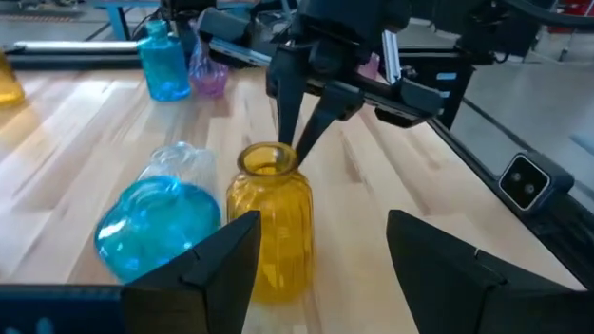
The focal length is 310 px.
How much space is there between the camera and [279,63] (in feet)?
0.709

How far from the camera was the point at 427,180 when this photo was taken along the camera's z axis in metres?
0.347

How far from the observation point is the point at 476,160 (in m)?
0.382

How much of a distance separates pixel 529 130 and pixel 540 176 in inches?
86.24

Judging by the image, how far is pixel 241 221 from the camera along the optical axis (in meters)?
0.092

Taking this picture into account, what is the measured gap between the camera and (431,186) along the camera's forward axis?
34.0cm

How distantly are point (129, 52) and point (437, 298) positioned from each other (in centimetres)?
70.0

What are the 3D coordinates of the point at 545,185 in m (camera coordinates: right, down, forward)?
(0.228, 0.017, 0.277)

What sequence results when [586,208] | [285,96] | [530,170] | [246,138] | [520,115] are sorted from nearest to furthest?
[285,96] < [586,208] < [530,170] < [246,138] < [520,115]

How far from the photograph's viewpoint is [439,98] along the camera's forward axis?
0.720 feet

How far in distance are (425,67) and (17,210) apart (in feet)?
2.298

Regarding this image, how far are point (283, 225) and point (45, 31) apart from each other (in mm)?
4685

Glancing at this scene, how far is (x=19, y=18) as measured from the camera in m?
3.899

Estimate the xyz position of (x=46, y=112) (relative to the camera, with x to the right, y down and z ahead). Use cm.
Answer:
(-36.4, -7.9, 44.8)

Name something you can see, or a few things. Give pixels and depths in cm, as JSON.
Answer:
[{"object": "yellow vase", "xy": [270, 226], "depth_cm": 18.5}]

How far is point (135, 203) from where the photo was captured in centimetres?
16.9

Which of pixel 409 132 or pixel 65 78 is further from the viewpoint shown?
pixel 65 78

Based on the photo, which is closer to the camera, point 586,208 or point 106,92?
point 586,208
